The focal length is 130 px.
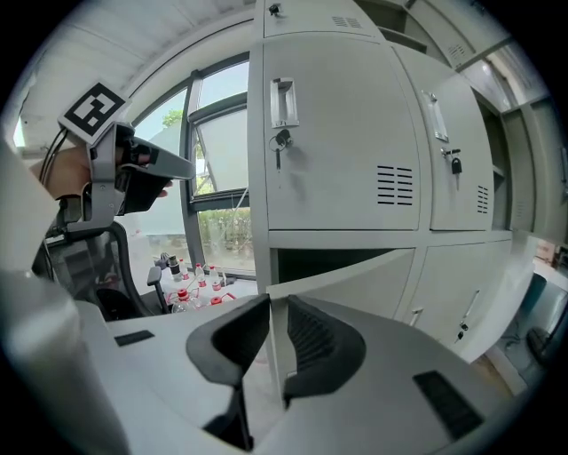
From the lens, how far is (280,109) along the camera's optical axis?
175 millimetres

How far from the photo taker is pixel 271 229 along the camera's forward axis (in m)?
0.219

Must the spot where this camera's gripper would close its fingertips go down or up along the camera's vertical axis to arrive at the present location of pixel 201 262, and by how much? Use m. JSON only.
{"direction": "down", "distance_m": 0.272}

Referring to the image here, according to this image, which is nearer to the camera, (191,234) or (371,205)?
(371,205)

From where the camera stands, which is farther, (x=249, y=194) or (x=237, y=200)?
(x=237, y=200)

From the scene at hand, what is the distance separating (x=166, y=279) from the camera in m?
1.036

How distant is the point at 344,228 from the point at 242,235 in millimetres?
1035

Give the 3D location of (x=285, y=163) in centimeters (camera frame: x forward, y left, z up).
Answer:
(19.3, -0.5, 10.0)

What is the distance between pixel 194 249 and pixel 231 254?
13.75 inches

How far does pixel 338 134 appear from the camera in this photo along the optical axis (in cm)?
16.9

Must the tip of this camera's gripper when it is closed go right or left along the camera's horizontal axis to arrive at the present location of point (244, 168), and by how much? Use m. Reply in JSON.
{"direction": "left", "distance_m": 0.298}

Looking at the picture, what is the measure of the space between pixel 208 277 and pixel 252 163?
1170 millimetres

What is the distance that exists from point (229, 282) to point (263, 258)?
3.245ft

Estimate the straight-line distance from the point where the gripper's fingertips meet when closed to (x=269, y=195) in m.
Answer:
0.147

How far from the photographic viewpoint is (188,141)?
3.028 feet

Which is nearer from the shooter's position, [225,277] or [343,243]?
[343,243]

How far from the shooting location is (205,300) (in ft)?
2.617

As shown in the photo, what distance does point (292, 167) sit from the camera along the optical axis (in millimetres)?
192

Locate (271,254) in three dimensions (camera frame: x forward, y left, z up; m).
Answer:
(0.228, 0.018, -0.043)

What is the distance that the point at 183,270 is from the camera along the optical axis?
3.458 ft

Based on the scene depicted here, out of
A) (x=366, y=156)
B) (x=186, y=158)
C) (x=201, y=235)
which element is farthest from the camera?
(x=201, y=235)

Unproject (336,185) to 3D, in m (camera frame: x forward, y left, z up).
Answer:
(0.185, -0.082, 0.066)

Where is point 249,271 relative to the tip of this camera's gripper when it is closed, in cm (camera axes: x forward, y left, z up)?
(105.9, 28.2, -32.7)

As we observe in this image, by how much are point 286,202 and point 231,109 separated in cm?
120.3

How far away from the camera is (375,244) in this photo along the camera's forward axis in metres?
0.189

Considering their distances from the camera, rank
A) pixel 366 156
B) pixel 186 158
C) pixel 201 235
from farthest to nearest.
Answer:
pixel 201 235
pixel 186 158
pixel 366 156

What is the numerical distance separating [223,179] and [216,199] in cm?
20.9
